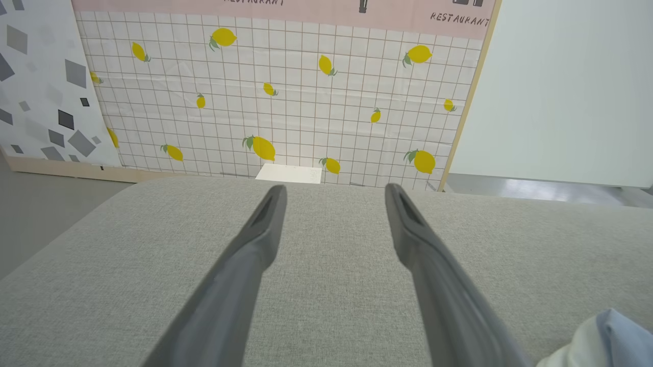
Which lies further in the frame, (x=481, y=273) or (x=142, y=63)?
(x=142, y=63)

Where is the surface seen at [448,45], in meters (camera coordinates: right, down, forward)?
(0.366, -0.389, 0.737)

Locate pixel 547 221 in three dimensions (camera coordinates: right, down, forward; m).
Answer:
(0.327, 0.071, 0.357)

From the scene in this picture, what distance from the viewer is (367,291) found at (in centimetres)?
23.0

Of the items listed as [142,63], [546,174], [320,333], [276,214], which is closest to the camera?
[276,214]

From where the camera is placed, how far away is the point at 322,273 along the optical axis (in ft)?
0.80

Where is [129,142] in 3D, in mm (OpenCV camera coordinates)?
(-756, -123, 933)

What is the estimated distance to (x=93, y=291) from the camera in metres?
0.22

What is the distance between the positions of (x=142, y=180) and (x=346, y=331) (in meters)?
1.14

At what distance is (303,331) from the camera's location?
0.20 m

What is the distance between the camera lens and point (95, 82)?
2.687 feet

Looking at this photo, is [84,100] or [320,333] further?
[84,100]

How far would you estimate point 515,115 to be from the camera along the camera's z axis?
99.0cm

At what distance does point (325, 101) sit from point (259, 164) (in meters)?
0.35

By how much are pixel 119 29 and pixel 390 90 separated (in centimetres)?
86.8

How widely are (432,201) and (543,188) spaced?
1.15 meters

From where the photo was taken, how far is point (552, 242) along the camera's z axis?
1.016ft

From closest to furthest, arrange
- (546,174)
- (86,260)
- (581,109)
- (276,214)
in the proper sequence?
(276,214)
(86,260)
(581,109)
(546,174)

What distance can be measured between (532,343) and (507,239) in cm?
14.4

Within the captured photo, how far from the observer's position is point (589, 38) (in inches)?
33.13

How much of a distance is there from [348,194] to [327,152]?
53.0cm

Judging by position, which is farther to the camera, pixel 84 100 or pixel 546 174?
pixel 546 174

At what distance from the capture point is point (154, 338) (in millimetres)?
186
